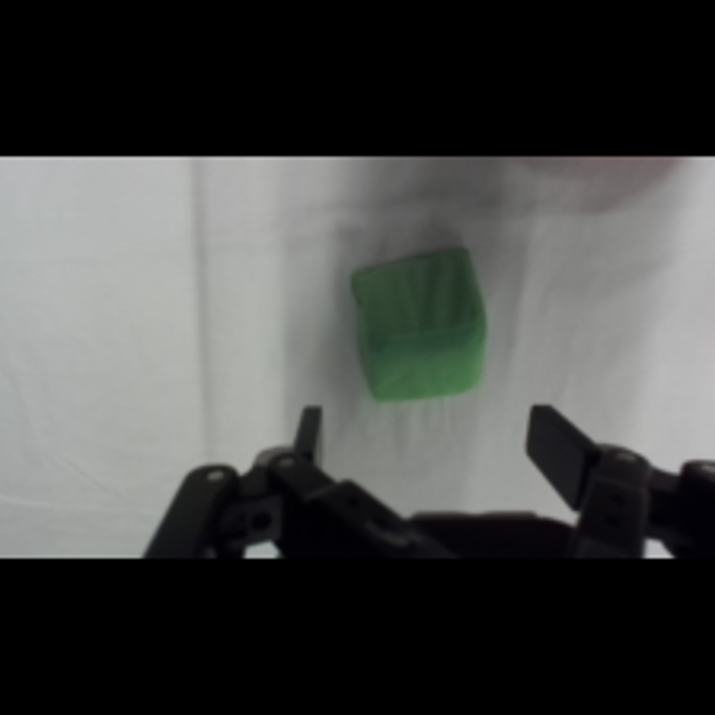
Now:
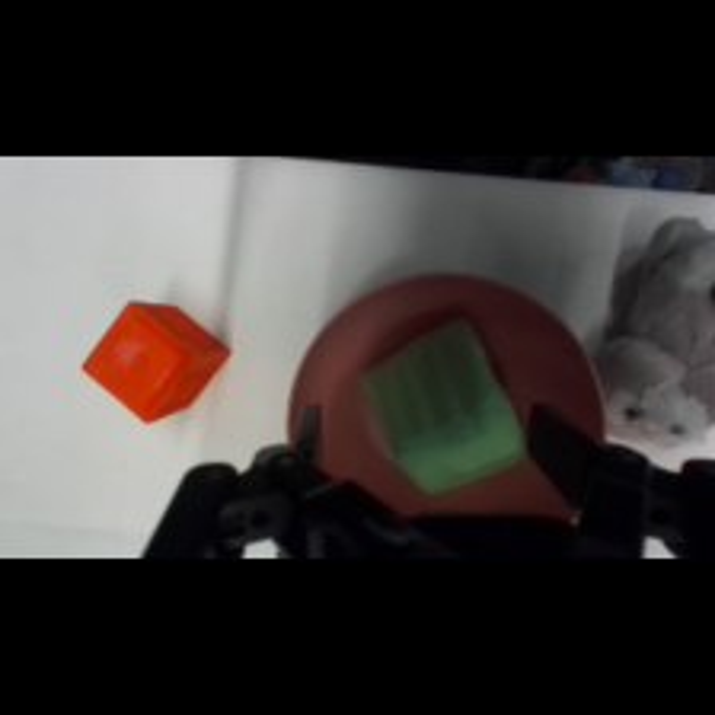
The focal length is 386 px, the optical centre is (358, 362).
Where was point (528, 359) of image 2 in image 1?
out of view
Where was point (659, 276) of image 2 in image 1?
out of view
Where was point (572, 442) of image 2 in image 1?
on the gripper
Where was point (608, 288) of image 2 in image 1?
out of view
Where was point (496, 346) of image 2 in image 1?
out of view
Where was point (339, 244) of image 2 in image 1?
out of view
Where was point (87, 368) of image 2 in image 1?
out of view
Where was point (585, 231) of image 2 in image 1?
out of view
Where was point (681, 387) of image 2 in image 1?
out of view
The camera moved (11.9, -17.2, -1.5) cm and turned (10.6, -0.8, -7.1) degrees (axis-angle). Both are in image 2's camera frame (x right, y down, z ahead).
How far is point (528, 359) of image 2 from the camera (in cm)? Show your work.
Same point in image 1: out of view, so can't triangulate
Depth: about 23.9 cm
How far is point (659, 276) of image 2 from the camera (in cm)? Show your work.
Same point in image 1: out of view, so can't triangulate
Depth: about 21.0 cm
